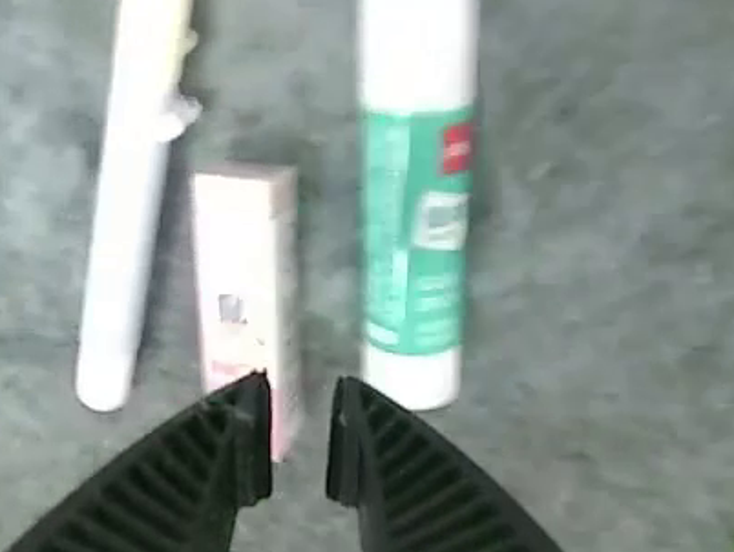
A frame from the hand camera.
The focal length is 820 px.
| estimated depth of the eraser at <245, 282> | 16 centimetres. |
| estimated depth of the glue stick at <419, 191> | 15 centimetres. |
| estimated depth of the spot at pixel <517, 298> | 18 centimetres. |
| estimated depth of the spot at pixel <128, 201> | 16 centimetres. |
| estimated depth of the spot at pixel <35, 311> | 18 centimetres. |
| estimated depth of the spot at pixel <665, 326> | 18 centimetres. |
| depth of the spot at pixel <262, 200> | 15 centimetres. |
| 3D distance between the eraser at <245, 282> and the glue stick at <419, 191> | 4 centimetres. |
